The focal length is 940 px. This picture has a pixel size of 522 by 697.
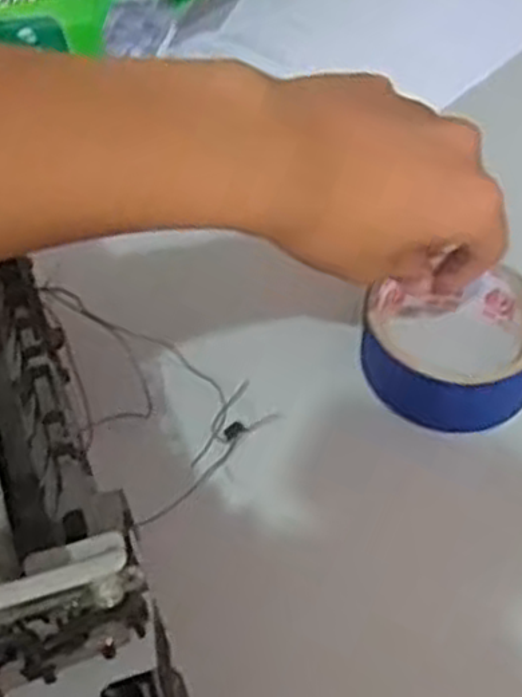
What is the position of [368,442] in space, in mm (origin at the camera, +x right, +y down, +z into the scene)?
(51, 45, 451)

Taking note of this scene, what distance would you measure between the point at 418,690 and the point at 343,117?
21.9 centimetres

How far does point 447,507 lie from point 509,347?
96 millimetres

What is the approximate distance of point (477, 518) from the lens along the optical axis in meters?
0.424

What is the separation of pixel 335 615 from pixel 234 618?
43 mm

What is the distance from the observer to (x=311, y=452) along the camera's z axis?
0.441 metres

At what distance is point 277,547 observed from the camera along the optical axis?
1.323 feet

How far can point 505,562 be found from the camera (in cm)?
40.8

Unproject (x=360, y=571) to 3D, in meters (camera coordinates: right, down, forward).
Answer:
(0.042, 0.096, 0.403)

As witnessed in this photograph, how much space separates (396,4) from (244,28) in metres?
0.126

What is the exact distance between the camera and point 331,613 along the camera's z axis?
388 mm

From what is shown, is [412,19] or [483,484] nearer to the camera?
[483,484]

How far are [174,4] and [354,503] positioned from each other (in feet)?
1.334

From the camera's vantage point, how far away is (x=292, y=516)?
1.363 ft

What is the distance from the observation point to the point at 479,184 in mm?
357

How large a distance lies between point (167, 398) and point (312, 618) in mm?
127

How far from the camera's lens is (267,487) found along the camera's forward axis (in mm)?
423

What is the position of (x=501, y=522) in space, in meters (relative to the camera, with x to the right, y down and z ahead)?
(0.106, 0.077, 0.422)

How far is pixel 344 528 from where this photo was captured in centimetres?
41.6
